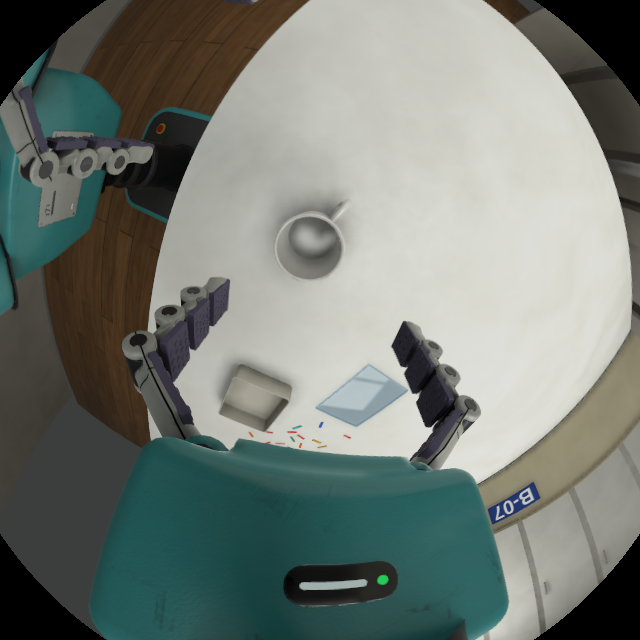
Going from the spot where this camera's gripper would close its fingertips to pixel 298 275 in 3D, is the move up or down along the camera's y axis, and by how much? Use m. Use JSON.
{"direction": "up", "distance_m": 0.052}

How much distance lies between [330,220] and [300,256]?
0.117 m

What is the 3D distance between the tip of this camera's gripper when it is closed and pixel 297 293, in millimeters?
247

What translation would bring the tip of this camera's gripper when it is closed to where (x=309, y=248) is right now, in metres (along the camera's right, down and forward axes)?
(-0.014, -0.107, 0.197)

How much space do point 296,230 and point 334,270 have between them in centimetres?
11.1

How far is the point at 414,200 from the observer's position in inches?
12.13

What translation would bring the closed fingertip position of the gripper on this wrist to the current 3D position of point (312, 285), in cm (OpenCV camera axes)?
(-1.0, -5.4, 23.4)

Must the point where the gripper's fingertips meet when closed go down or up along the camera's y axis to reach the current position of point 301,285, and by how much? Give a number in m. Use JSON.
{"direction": "up", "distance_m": 0.054}

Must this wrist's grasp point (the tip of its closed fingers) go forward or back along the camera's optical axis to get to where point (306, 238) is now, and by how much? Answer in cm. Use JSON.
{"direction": "forward", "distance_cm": 18.9}

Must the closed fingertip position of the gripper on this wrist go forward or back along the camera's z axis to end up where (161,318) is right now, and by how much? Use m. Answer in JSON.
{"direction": "back", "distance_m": 0.065}

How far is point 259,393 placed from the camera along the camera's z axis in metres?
0.513

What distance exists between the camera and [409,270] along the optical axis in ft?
1.203

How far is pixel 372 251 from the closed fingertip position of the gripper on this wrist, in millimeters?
245

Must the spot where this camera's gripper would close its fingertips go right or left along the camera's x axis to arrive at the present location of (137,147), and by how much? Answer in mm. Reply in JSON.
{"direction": "left", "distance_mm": 99}

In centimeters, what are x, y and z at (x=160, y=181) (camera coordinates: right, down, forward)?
(-51.0, -44.3, 52.4)

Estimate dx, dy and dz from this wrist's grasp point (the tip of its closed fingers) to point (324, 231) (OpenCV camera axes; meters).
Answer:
(0.009, -0.130, 0.183)

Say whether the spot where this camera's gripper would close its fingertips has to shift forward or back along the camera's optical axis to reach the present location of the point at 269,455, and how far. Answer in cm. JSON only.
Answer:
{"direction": "back", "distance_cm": 10.6}

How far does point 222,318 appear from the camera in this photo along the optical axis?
1.367 ft

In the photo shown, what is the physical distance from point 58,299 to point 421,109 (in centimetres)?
278.1

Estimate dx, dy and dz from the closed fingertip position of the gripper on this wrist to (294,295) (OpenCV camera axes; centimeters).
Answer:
(-4.1, -3.8, 24.3)
